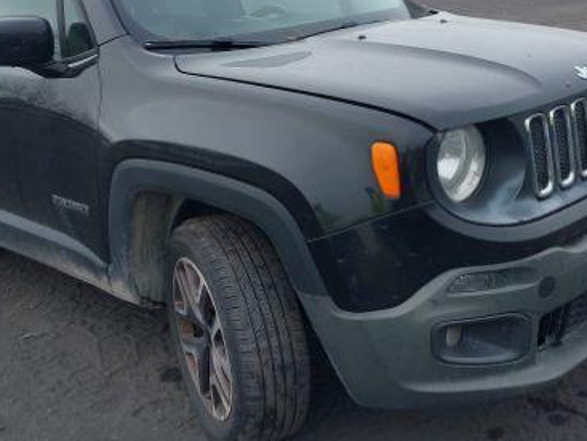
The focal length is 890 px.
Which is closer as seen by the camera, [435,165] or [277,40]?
[435,165]

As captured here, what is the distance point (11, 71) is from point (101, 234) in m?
0.85

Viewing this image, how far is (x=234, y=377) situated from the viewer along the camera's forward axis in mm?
2926

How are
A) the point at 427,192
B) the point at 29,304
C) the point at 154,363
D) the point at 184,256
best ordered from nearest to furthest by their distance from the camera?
the point at 427,192 < the point at 184,256 < the point at 154,363 < the point at 29,304

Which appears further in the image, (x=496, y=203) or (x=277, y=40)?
(x=277, y=40)

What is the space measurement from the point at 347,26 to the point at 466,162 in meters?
1.26

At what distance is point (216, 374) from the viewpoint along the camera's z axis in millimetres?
3154

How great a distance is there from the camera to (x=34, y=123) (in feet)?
11.8

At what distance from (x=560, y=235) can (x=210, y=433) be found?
4.59ft

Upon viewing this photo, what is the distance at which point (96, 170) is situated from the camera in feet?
10.9

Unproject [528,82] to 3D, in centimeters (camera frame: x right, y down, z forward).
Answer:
(74, -44, 285)

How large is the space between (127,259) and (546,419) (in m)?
1.64

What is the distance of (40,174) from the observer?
12.1 ft

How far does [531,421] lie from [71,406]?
175cm

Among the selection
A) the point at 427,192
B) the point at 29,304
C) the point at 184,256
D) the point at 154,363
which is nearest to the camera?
the point at 427,192

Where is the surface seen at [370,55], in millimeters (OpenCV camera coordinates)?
(268, -579, 3110)

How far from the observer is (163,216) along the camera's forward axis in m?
3.43

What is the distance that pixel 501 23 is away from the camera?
12.7 ft

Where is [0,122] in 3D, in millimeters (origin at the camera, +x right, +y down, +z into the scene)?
(-1270, -426, 3788)

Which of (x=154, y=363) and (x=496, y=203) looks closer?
(x=496, y=203)

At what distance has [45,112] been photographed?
139 inches

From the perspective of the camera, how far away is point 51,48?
11.2ft

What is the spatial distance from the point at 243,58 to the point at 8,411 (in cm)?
168
